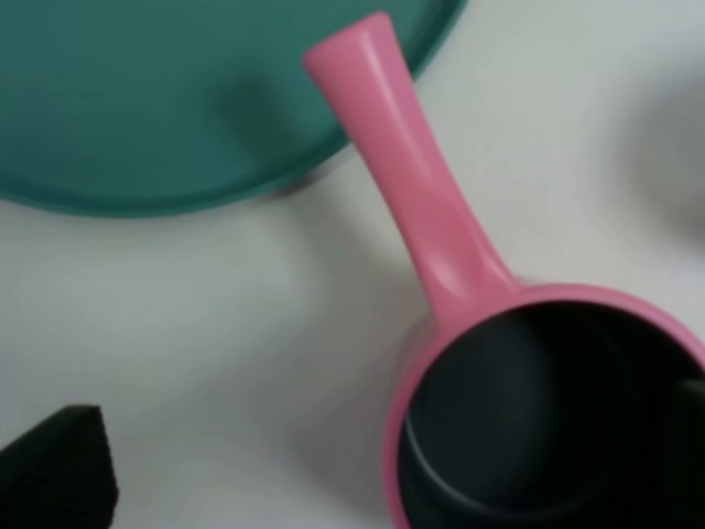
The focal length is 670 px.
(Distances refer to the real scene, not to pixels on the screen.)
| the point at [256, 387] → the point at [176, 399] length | 2.3 cm |
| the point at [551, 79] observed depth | 19.5 cm |
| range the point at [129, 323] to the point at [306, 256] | 5.4 cm |
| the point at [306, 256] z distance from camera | 19.1 cm |
